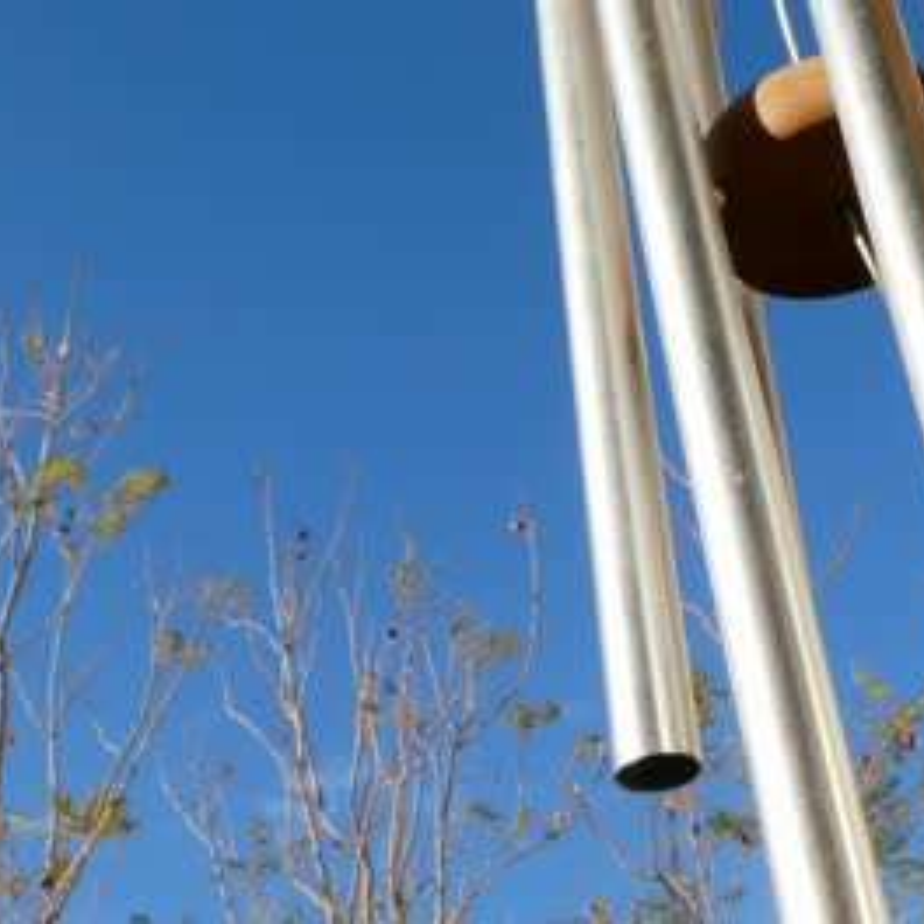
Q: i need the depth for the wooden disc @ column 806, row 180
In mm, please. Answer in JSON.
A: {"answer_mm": 644}
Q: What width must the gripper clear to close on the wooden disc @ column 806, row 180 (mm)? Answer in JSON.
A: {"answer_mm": 76}
